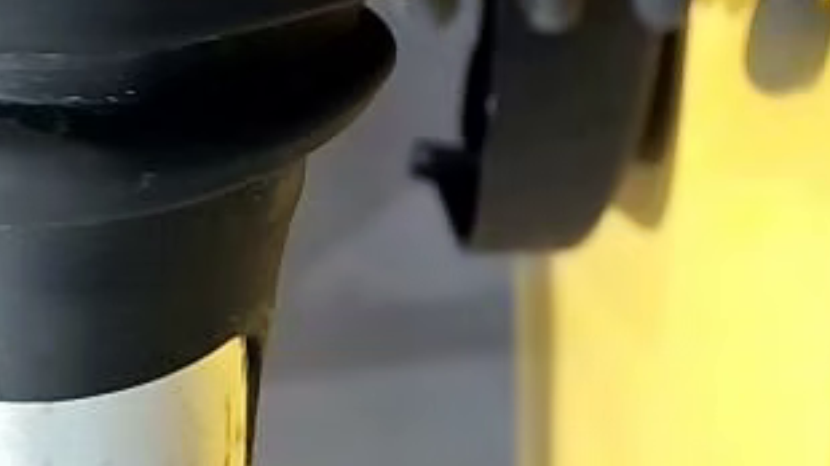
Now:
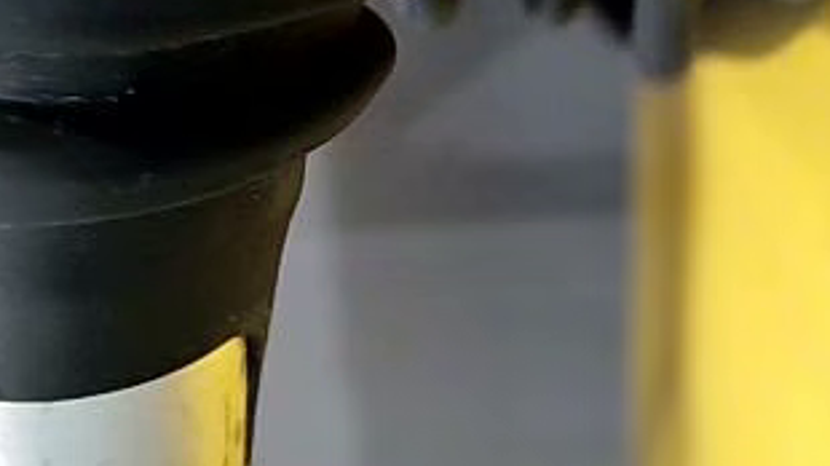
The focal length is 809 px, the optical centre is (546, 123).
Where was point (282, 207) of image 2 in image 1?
on the gripper
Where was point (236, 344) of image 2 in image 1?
on the gripper
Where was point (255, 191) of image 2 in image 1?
on the gripper
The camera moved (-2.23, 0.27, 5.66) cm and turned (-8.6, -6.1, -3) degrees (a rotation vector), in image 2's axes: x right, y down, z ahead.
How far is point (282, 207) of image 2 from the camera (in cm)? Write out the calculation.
Same point in image 1: it moves with the camera, so can't triangulate
Estimated depth ≈ 7.5 cm
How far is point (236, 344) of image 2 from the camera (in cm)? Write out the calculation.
Same point in image 1: it moves with the camera, so can't triangulate
Estimated depth ≈ 8.0 cm
